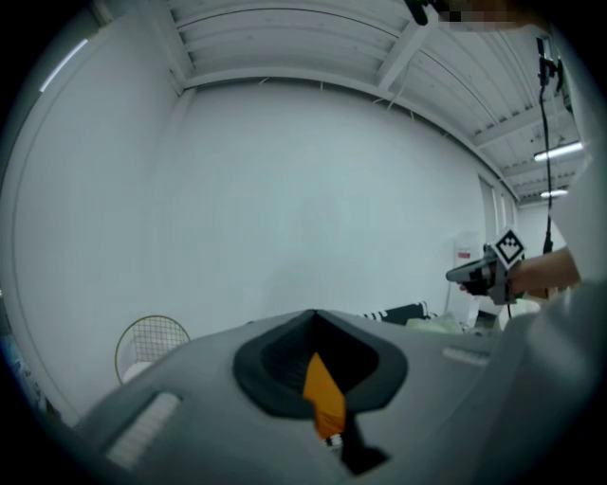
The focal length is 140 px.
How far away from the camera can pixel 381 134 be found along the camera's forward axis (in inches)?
42.90

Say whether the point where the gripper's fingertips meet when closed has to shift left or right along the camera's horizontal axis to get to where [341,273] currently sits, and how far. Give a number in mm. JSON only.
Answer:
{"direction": "right", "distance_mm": 256}

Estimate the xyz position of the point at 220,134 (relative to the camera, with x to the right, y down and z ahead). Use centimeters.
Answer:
(-70.6, -87.1, 89.4)

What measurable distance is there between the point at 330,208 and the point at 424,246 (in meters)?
1.015

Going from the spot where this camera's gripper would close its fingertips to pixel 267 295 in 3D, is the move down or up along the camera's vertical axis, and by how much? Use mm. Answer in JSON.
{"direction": "down", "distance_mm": 334}

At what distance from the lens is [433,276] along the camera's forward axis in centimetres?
119.4

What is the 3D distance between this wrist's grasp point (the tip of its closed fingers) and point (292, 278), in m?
0.935

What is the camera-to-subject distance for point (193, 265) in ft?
2.882

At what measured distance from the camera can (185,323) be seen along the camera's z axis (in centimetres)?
85.4

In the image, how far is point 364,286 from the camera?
1097mm

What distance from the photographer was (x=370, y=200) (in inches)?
42.60

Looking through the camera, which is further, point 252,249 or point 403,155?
point 403,155

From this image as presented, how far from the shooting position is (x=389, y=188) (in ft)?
3.622

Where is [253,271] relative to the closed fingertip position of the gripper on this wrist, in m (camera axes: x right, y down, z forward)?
(-0.389, 0.156, 0.856)

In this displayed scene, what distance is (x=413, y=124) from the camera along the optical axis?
3.767ft

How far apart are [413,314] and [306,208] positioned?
1391 millimetres

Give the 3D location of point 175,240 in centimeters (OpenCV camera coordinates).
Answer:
(-98.2, -1.4, 84.8)

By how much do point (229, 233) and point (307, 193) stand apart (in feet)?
2.072

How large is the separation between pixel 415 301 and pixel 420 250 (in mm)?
515

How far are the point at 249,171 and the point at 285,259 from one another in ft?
2.275

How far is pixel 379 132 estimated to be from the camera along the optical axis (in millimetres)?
1087

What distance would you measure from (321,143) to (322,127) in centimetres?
17.6

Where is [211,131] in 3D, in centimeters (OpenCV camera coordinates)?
(-80.3, -92.5, 87.8)
